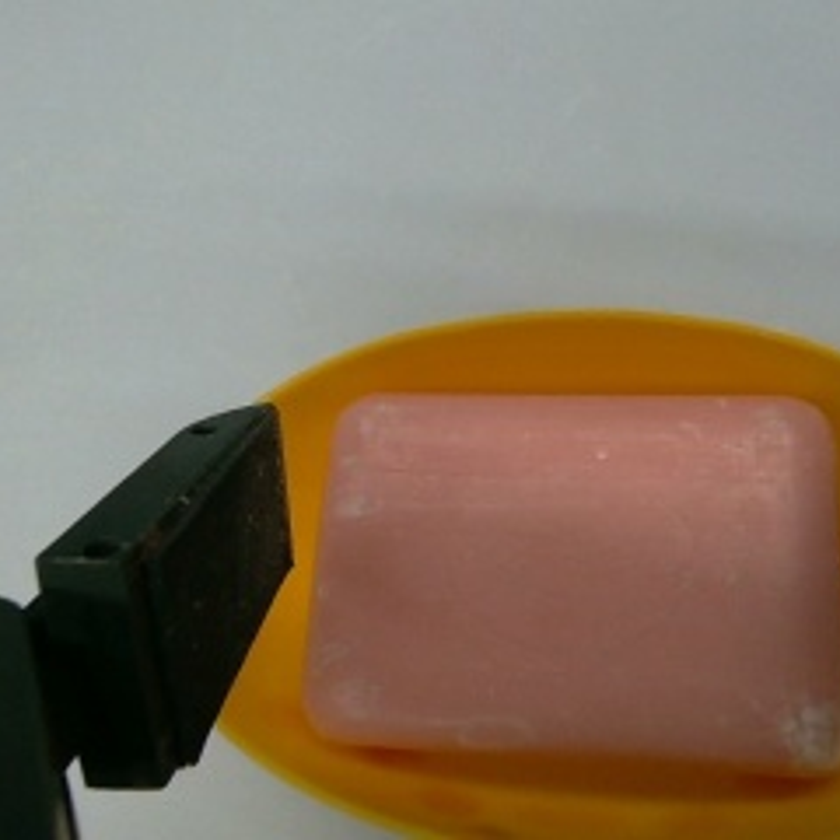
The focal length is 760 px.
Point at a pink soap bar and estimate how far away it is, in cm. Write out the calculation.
Position in the image: (579, 589)
Opposite edges: (576, 749), (600, 396)
Size in pixels = √((600 - 576)² + (749 - 396)²) = 354 px
Physical size ≈ 4.8 cm
Depth = focal length × physical size / size in pixels = 760 × 4.8 / 354 = 10.3 cm
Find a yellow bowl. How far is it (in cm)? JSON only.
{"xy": [432, 796], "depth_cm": 10.1}
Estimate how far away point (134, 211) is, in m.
0.21
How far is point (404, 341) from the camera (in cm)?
12.0
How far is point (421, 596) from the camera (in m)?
0.11
